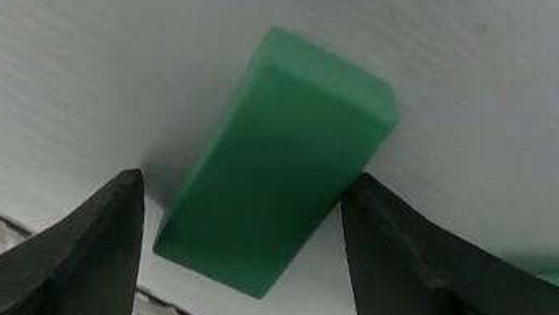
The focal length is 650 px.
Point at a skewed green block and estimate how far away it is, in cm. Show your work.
Pixel: (277, 159)
Edges: (215, 136), (335, 204)
Size in pixels = sqrt((335 - 215)**2 + (204 - 136)**2) = 138 px
True size ~ 2.9 cm
Distance from the camera = focal length * true size / size in pixels = 650 * 2.9 / 138 = 13.7 cm
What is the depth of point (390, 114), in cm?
12.8
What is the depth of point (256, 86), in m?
0.124
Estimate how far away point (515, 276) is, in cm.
8.5
